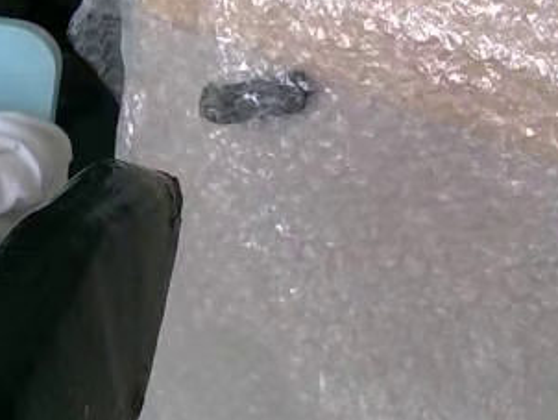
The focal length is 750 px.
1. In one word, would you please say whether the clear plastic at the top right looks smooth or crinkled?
Crinkled
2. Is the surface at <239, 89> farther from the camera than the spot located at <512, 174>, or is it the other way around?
The surface at <239, 89>.
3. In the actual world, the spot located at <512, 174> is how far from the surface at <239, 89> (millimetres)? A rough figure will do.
About 116 mm.
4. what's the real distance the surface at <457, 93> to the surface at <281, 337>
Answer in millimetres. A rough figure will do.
About 131 mm.
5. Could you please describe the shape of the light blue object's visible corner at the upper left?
Smoothly rounded
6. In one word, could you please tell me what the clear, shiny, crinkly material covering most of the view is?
Plastic
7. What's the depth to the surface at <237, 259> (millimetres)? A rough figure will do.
About 327 mm.
